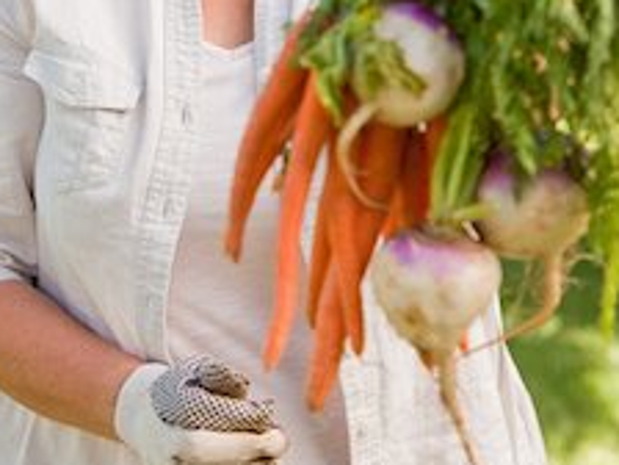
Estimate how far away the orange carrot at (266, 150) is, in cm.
179.6
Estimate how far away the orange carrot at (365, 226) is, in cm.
176.4
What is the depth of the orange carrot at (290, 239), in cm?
176.7
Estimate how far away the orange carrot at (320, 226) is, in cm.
182.1
